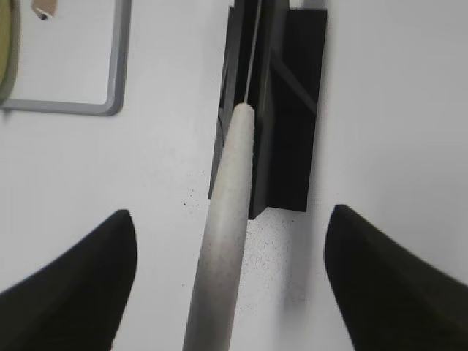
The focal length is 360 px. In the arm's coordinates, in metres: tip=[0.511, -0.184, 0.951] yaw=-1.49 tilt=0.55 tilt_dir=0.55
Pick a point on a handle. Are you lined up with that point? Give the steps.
Handle: at (223, 242)
Going straight down, the gripper lands at: (249, 226)
Gap right in the picture: about -0.010 m
Gap up in the picture: about -0.006 m
Picture right, in the arm's axes = (cos(yaw), sin(yaw)) = (cos(-1.49), sin(-1.49)) = (0.081, -0.997)
Picture up, in the arm's axes = (-sin(yaw), cos(yaw)) = (0.997, 0.081)
Move = gap right * picture right + gap up * picture up = -0.010 * (0.081, -0.997) + (-0.006) * (0.997, 0.081) = (-0.007, 0.009) m
New position = tip + move = (0.511, -0.184) + (-0.007, 0.009) = (0.504, -0.175) m
Distance to move = sqrt((-0.007)^2 + 0.009^2) = 0.011 m
Lined up (within 0.02 m)? 0.011 < 0.02, so yes
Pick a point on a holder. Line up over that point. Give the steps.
Holder: at (285, 110)
Going straight down, the gripper lands at: (249, 226)
Gap right in the picture: about 0.004 m
Gap up in the picture: about 0.073 m
Picture right, in the arm's axes = (cos(yaw), sin(yaw)) = (cos(-1.49), sin(-1.49)) = (0.081, -0.997)
Picture up, in the arm's axes = (-sin(yaw), cos(yaw)) = (0.997, 0.081)
Move = gap right * picture right + gap up * picture up = 0.004 * (0.081, -0.997) + 0.073 * (0.997, 0.081) = (0.073, 0.002) m
New position = tip + move = (0.511, -0.184) + (0.073, 0.002) = (0.584, -0.182) m
Distance to move = sqrt(0.073^2 + 0.002^2) = 0.073 m
Lined up already (within 0.02 m)? 0.073 >= 0.02, so no
